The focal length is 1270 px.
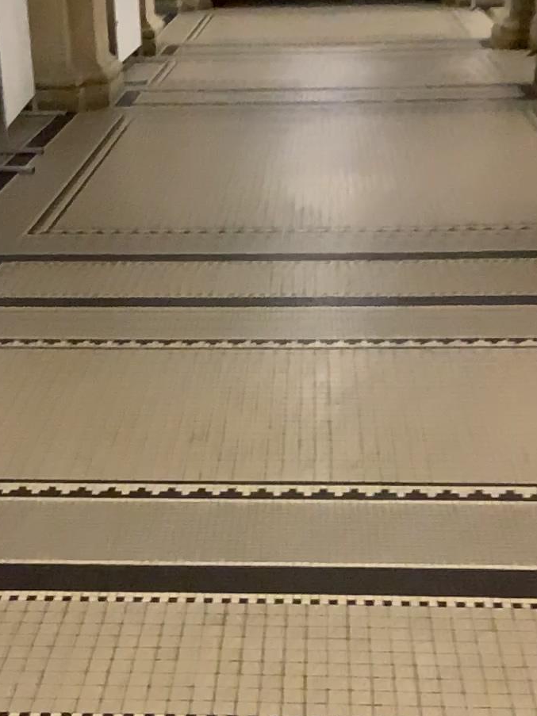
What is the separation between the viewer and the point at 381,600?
9.24ft

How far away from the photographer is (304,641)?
105 inches

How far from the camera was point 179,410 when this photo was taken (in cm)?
388

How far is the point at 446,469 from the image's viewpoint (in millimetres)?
3441

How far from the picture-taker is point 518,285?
493 centimetres

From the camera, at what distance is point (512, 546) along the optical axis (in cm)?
303

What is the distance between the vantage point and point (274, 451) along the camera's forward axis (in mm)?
3580

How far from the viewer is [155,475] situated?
3.45 meters

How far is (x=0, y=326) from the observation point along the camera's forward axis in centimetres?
463
